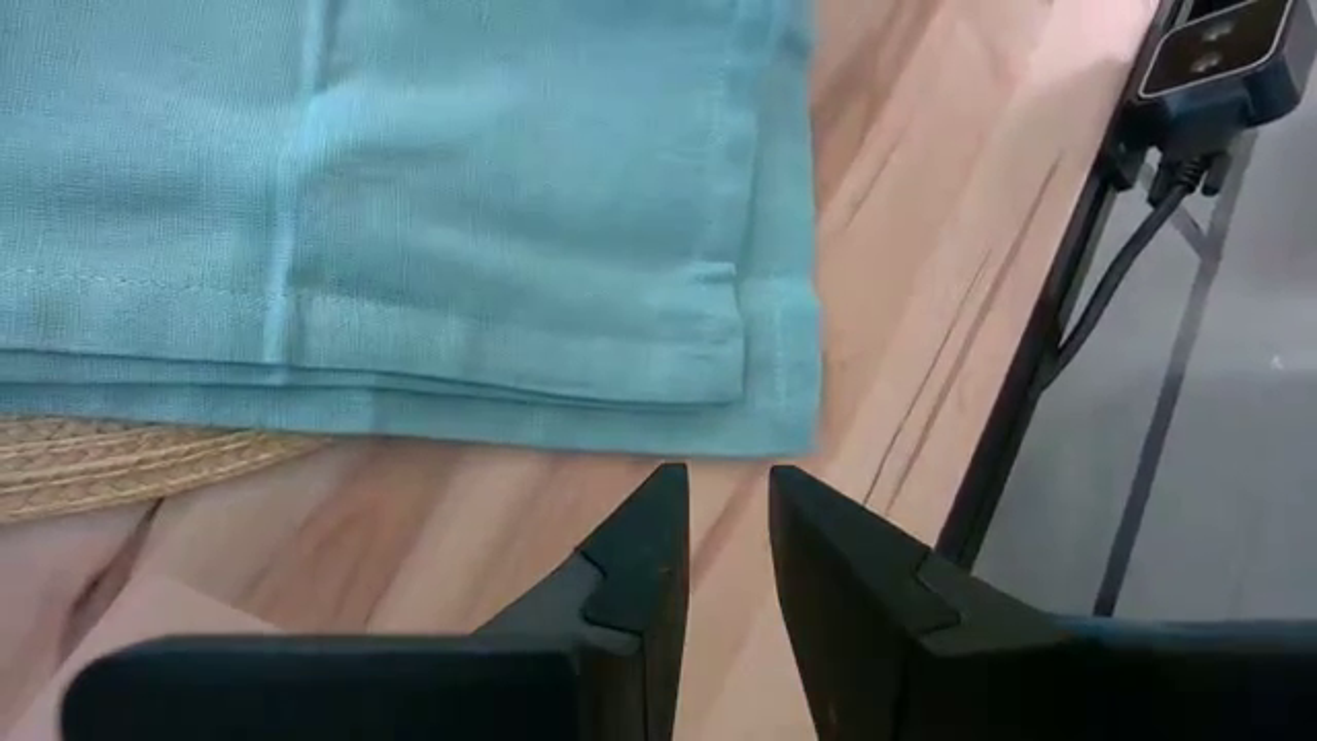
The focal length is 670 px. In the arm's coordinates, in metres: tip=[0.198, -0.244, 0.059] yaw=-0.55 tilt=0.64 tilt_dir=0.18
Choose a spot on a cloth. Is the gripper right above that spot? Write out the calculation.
Cloth: pixel (404, 217)
Where the gripper would land: (582, 468)
Offset right in the image ≈ -0.043 m
Offset up in the image ≈ 0.057 m
Image right, in the arm's axes = (cos(yaw), sin(yaw)) = (cos(-0.55), sin(-0.55)) = (0.853, -0.523)
Image up, in the arm's axes = (-sin(yaw), cos(yaw)) = (0.523, 0.853)
Move = offset right * image right + offset up * image up = -0.043 * (0.853, -0.523) + 0.057 * (0.523, 0.853) = (-0.007, 0.071) m
New position = tip + move = (0.198, -0.244) + (-0.007, 0.071) = (0.191, -0.173) m
Length of the move = sqrt((-0.007)^2 + 0.071^2) = 0.071 m
Lined up (within 0.02 m)? 0.071 >= 0.02, so no
